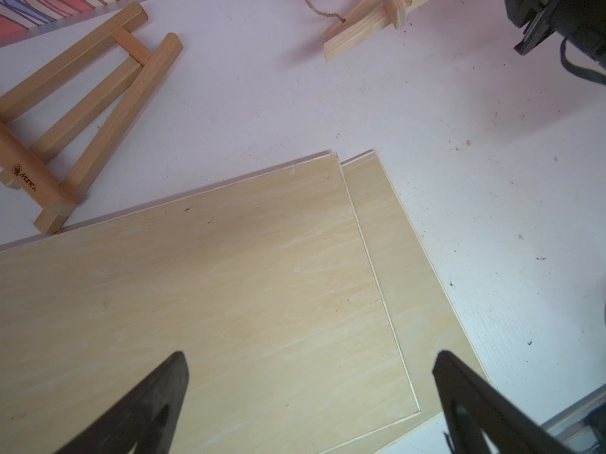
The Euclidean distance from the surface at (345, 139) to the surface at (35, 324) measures 0.43 m.
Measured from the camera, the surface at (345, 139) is 0.35 m away.
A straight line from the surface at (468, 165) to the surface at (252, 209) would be 0.30 m long.
